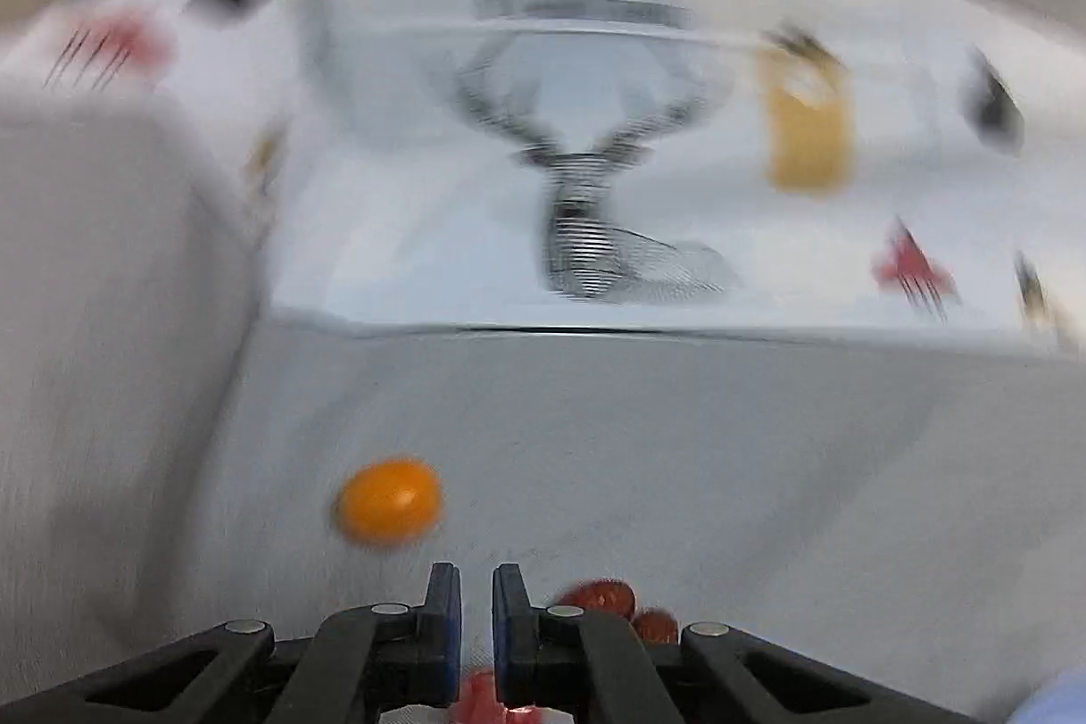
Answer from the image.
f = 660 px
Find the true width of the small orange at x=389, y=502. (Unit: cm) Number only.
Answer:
4.8
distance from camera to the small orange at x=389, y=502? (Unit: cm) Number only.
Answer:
26.9
